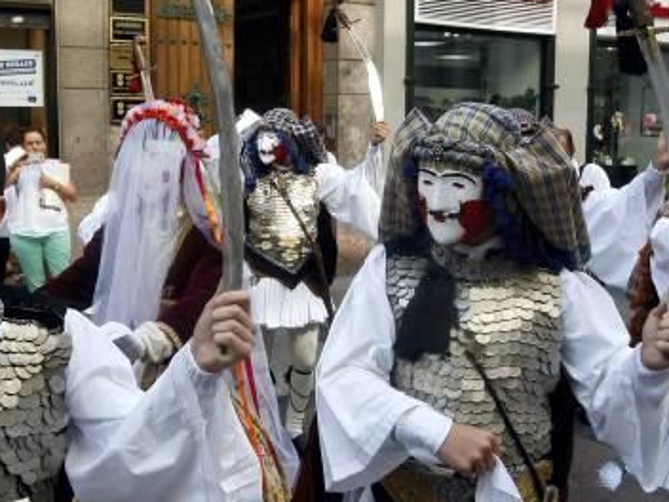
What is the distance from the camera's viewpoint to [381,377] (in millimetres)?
2543

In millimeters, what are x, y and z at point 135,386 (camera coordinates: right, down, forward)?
(-428, 292, 1985)

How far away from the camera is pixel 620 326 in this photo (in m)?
2.55

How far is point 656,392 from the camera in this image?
2329mm

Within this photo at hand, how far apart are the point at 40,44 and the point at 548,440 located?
8876mm

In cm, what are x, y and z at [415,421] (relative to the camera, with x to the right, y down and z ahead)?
(19, 41, 225)

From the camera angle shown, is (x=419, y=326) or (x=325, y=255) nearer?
(x=419, y=326)

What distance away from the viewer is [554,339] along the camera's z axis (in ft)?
8.24

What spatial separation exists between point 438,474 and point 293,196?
153 inches

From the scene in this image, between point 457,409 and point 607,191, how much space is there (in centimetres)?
263

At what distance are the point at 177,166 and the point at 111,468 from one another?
2.07m

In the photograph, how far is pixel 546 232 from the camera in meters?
2.47

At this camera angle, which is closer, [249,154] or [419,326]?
[419,326]

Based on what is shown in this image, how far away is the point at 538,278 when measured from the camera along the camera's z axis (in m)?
2.56

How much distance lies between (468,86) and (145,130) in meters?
11.2

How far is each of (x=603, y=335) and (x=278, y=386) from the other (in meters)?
4.32

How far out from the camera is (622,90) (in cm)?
1640

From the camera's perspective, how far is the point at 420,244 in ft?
8.70

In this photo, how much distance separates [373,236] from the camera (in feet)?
20.5

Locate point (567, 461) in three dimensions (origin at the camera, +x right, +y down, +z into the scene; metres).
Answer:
(0.64, 0.58, 2.65)

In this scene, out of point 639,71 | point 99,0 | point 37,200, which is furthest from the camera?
point 99,0

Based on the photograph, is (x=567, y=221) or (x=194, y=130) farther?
(x=194, y=130)

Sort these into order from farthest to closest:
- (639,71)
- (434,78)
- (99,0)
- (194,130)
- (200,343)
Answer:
(434,78) → (99,0) → (194,130) → (639,71) → (200,343)
